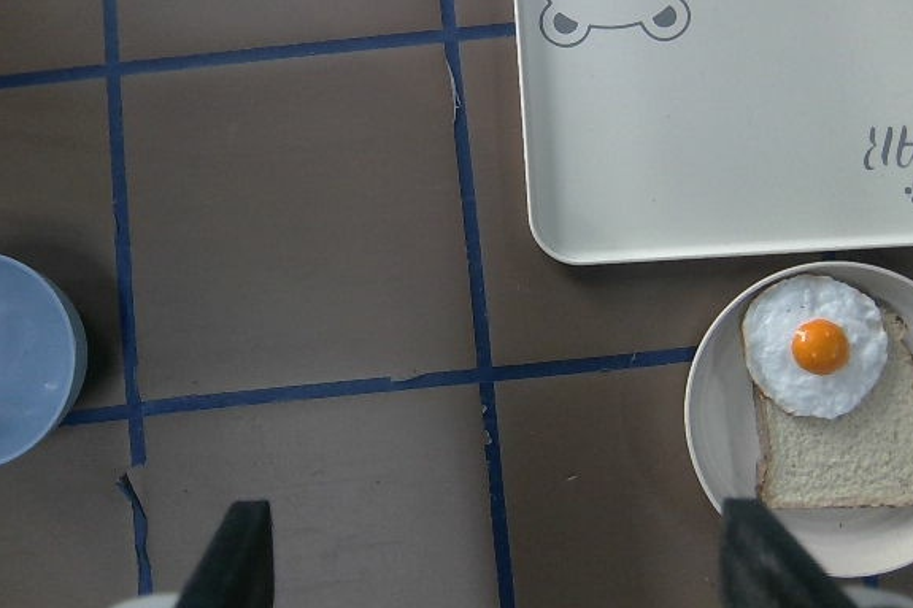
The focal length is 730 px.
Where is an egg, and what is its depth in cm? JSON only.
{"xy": [815, 338], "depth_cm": 45.9}
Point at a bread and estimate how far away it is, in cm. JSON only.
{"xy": [864, 457], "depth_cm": 47.0}
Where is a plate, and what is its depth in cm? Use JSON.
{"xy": [853, 542], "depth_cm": 47.3}
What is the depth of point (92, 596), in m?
0.495
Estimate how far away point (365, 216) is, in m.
0.509
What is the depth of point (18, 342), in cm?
50.1
